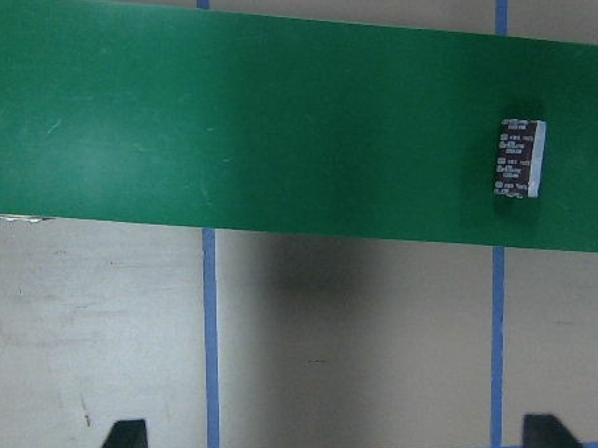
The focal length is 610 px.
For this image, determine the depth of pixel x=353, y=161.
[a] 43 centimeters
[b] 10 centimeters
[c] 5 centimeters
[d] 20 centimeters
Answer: a
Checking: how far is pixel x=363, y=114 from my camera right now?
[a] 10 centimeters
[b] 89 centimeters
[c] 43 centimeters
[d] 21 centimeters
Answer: c
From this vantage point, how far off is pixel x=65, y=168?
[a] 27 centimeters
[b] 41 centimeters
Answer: b
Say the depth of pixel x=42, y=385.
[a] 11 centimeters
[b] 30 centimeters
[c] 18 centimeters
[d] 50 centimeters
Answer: d
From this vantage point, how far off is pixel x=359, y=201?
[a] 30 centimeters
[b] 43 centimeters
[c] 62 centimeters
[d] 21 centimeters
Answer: b
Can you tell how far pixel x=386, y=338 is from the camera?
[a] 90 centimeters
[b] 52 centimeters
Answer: b
